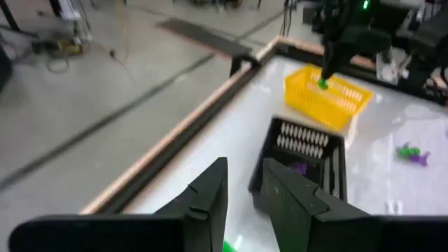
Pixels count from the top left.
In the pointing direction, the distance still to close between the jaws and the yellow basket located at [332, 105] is 11.9 inches.
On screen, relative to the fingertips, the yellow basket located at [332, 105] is higher.
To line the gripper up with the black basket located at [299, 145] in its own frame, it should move 4.3 inches to the right and 3.9 inches down.
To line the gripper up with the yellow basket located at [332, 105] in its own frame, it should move 7.1 inches to the right and 1.8 inches down.
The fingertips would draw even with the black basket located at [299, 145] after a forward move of 9.6 inches.
